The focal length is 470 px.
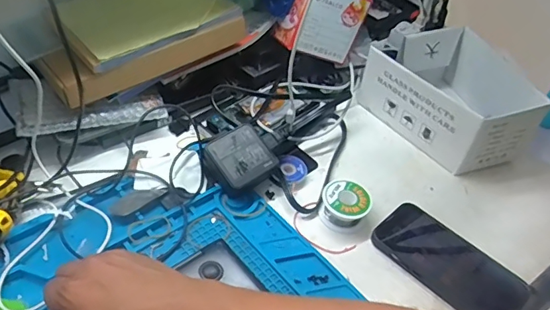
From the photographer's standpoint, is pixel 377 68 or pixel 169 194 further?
pixel 377 68

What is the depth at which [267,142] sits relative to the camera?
554 millimetres

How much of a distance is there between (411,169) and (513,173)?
124 millimetres

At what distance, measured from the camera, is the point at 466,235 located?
53.2 centimetres

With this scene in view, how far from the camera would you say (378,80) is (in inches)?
25.54

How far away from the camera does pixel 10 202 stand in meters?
0.469

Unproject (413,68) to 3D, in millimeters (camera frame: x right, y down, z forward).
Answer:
(194, -121, 688)

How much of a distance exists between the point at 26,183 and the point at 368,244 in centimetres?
37.7

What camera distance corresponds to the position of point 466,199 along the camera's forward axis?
0.584m

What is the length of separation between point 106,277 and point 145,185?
0.181m

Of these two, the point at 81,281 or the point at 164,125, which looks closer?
the point at 81,281

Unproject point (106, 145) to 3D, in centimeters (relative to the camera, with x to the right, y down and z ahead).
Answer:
(-21.2, -1.2, 57.8)

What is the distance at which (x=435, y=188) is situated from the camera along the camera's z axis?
590 millimetres

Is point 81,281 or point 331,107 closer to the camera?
point 81,281

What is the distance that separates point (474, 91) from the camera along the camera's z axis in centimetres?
69.4

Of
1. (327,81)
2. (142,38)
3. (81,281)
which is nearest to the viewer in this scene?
(81,281)

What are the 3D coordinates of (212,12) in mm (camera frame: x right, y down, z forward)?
(-80, -180, 601)

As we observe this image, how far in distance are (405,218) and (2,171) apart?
0.449m

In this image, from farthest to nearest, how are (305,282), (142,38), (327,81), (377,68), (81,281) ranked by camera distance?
1. (327,81)
2. (377,68)
3. (142,38)
4. (305,282)
5. (81,281)

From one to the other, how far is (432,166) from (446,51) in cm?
17.9

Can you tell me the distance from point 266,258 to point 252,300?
13.1cm

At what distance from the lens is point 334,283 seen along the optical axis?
475mm

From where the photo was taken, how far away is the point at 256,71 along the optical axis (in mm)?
695
